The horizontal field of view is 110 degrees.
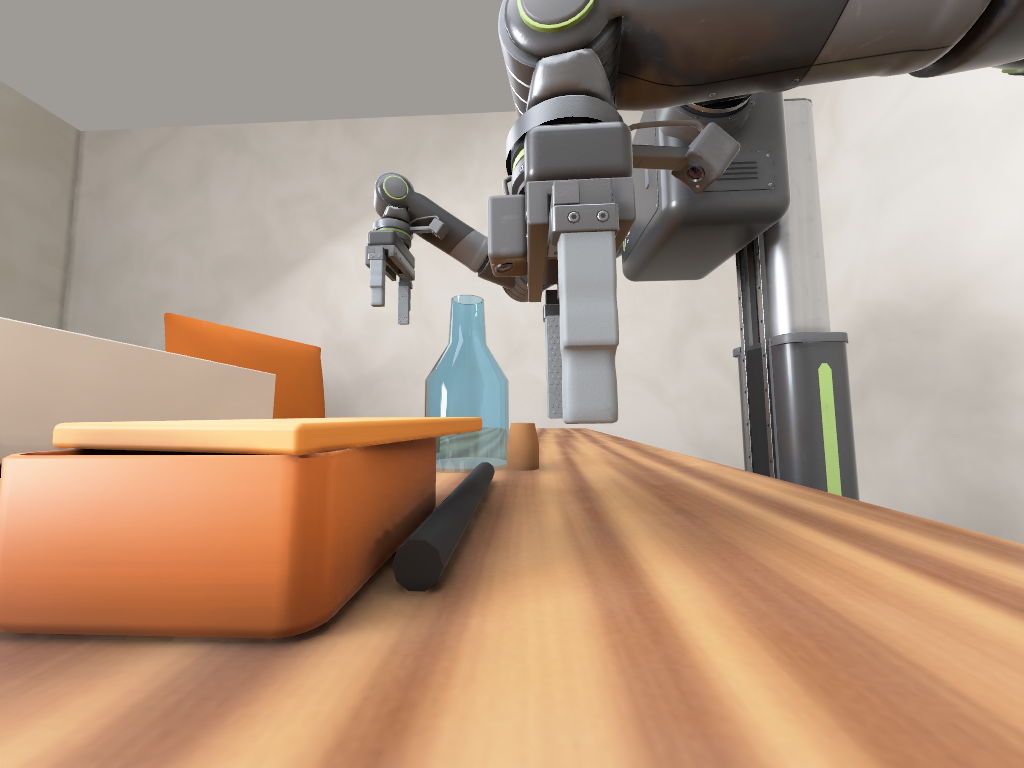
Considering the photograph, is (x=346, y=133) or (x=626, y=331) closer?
(x=626, y=331)

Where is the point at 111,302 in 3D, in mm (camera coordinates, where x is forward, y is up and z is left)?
(2663, 603, 2963)

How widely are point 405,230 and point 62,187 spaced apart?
3940 millimetres

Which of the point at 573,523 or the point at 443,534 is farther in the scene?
the point at 573,523

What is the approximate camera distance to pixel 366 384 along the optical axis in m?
2.52

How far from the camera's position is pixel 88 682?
2.94 inches

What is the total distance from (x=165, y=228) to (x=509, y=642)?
152.44 inches

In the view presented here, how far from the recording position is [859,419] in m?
1.69

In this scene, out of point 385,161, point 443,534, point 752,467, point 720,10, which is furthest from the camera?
point 385,161

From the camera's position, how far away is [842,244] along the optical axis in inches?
69.83

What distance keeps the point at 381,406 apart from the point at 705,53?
255.1 cm

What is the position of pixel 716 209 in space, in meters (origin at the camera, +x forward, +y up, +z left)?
(0.534, 0.259, -0.303)

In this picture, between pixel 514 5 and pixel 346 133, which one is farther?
pixel 346 133

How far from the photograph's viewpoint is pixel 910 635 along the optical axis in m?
0.09

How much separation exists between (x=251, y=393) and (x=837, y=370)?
95.1cm

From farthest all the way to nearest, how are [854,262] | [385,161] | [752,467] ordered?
[385,161] → [854,262] → [752,467]

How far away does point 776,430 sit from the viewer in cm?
59.7

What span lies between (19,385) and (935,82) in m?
2.57

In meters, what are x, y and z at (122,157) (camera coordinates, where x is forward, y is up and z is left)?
(2.756, 1.734, 2.982)

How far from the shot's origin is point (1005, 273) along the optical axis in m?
1.17

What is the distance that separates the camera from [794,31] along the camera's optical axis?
0.583 feet

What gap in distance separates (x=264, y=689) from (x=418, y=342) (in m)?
2.56

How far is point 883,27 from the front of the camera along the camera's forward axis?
0.17 meters
